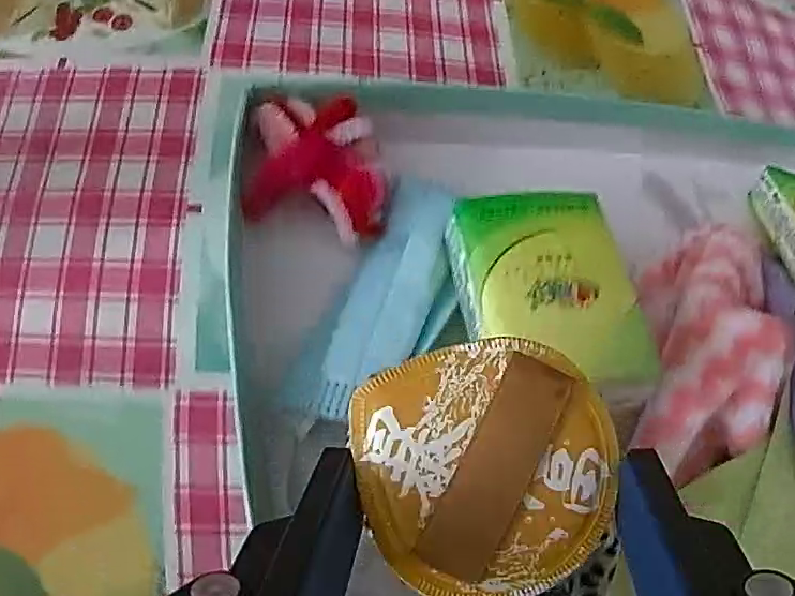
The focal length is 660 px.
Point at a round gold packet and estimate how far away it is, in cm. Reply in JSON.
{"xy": [411, 414], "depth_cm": 11.4}
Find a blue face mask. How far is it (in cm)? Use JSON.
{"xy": [400, 298], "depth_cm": 18.9}
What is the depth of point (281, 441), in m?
0.176
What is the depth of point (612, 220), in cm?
25.5
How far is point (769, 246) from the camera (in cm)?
26.9
